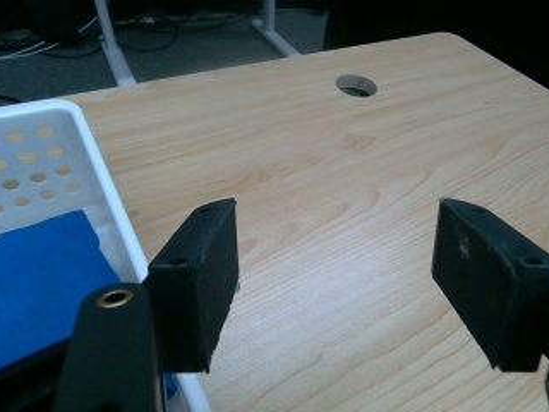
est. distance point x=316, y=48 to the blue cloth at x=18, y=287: 1.878m
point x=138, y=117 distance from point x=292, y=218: 0.185m
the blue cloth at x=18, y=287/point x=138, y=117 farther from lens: point x=138, y=117
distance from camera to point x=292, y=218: 0.291m
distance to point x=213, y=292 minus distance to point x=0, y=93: -1.324m
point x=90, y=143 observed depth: 0.209m
